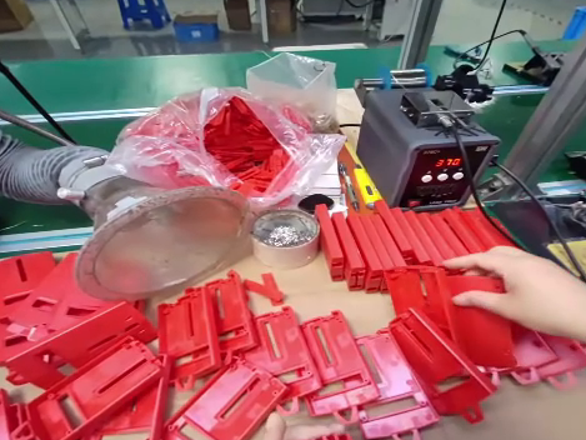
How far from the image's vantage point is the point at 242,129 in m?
0.570

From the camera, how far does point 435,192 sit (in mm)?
490

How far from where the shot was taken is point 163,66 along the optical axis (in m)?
4.363

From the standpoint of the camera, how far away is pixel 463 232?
1.492 ft

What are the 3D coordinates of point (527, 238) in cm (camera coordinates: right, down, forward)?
(30.6, 3.2, 49.3)

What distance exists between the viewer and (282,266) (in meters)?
0.460

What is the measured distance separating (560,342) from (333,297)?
0.728ft

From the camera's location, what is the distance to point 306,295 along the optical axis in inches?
16.96

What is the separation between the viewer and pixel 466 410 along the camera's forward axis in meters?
0.306

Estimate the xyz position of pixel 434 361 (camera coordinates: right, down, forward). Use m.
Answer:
(0.133, 0.174, 0.346)

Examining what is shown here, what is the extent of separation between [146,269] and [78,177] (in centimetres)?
13.9

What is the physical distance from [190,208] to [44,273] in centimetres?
19.3

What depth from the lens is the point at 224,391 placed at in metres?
0.339

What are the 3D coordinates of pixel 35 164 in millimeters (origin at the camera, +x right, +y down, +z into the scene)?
(-270, -76, 425)

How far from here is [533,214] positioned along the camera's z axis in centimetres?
51.2
